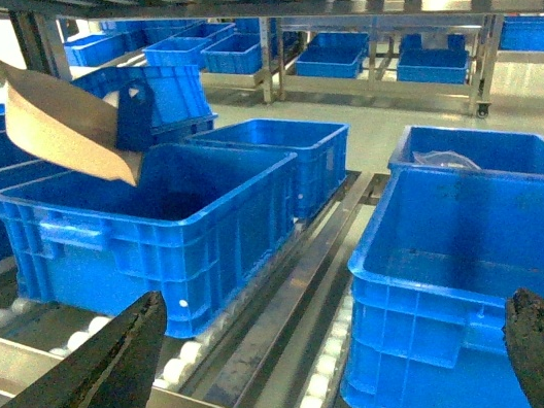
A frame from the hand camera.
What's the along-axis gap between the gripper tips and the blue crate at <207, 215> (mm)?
368 mm ahead.

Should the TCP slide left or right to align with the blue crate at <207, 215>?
Left, no doubt.

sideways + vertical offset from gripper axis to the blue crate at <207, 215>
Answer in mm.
You'd move 123 mm to the left and 189 mm down.

